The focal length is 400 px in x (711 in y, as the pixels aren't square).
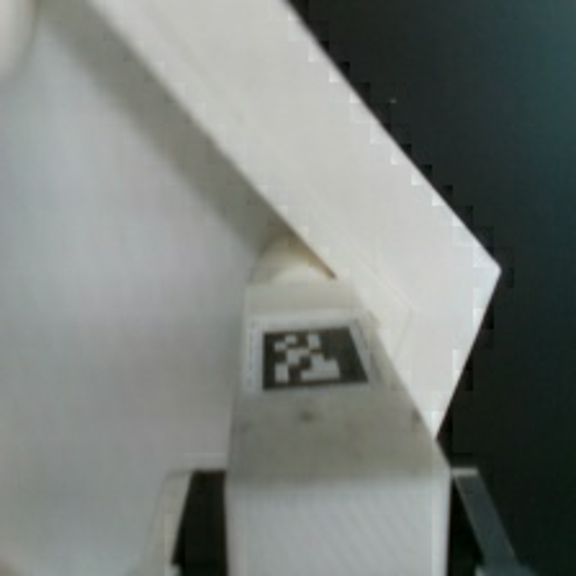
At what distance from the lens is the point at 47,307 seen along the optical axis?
14.4 cm

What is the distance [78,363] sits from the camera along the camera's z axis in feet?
0.49

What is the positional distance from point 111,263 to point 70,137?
1.05 inches

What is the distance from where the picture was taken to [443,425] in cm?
16.5

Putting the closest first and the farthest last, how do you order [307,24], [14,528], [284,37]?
[284,37] → [307,24] → [14,528]

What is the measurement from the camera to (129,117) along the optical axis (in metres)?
0.14

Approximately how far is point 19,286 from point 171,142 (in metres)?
0.06

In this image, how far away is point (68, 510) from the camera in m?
0.16

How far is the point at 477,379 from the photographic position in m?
0.16

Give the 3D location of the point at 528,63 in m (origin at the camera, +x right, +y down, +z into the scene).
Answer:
(0.084, -0.044, 0.144)

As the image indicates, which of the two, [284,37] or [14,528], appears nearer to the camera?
[284,37]

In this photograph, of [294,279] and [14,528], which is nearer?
[294,279]

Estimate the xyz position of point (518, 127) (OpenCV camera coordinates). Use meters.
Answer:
(0.082, -0.032, 0.148)

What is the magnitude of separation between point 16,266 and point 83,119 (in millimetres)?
38

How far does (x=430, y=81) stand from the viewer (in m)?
0.14

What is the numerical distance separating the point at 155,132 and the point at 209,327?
4.3 cm

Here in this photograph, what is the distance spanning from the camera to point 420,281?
12.4 centimetres

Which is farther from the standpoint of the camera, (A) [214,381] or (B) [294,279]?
(A) [214,381]

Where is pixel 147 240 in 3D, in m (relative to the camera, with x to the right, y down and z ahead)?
(-0.051, -0.008, 0.143)

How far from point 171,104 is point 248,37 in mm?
39

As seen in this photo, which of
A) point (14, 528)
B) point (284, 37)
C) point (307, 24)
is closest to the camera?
point (284, 37)

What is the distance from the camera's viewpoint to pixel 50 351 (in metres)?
0.15
